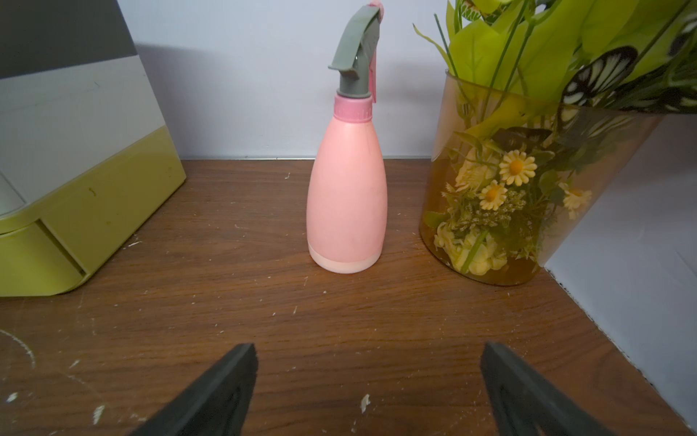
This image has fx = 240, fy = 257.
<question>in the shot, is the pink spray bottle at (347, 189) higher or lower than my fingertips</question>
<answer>higher</answer>
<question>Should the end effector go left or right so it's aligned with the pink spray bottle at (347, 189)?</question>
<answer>left</answer>
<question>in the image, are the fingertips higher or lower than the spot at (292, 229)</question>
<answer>lower</answer>
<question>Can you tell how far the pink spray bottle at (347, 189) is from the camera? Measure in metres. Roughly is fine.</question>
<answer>roughly 0.20 meters</answer>
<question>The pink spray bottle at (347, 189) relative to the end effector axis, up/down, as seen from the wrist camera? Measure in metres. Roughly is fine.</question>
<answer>up by 0.02 meters</answer>
